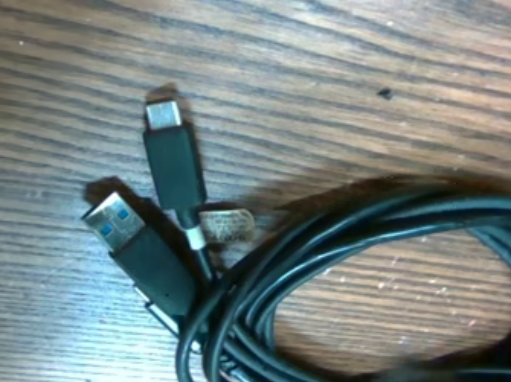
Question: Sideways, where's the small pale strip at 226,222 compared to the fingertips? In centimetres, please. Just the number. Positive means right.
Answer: 1.2

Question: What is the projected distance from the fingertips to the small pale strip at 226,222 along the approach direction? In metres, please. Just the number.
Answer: 0.054

